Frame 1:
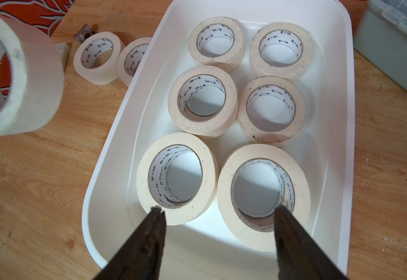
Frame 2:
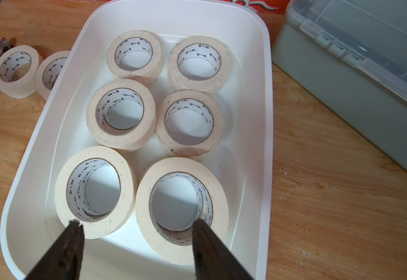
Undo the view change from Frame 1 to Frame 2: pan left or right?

left

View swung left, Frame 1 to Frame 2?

no

